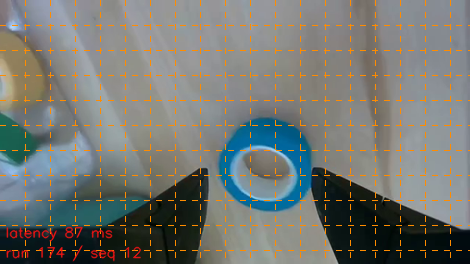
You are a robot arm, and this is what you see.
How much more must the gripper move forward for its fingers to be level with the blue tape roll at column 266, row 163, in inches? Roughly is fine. about 3 inches
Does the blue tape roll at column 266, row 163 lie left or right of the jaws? right
